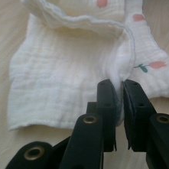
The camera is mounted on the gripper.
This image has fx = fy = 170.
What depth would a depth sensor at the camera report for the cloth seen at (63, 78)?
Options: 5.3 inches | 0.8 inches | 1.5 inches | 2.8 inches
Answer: 5.3 inches
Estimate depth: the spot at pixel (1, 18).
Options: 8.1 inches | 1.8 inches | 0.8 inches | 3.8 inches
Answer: 8.1 inches
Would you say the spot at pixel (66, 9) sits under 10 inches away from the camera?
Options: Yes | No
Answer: Yes
